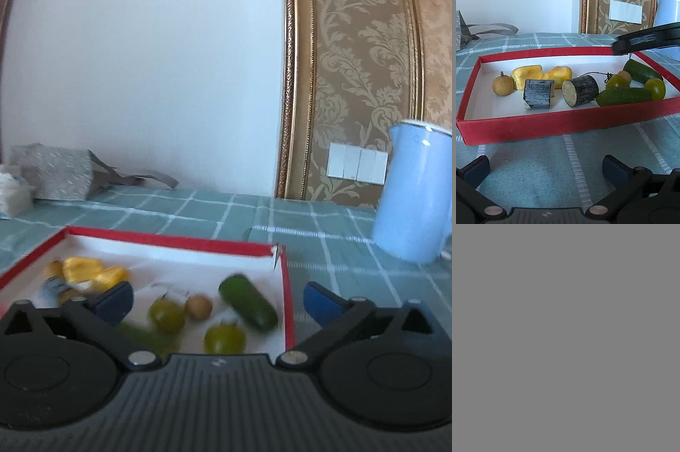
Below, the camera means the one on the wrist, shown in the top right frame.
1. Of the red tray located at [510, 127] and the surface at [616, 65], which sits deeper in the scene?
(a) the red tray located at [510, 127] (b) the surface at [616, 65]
b
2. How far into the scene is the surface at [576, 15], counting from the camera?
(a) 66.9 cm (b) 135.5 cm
a
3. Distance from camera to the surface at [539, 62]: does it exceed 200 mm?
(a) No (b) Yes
b
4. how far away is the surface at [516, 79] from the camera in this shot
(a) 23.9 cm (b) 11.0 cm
a
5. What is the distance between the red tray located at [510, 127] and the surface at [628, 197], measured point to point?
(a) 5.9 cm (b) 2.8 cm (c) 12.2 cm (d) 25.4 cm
c
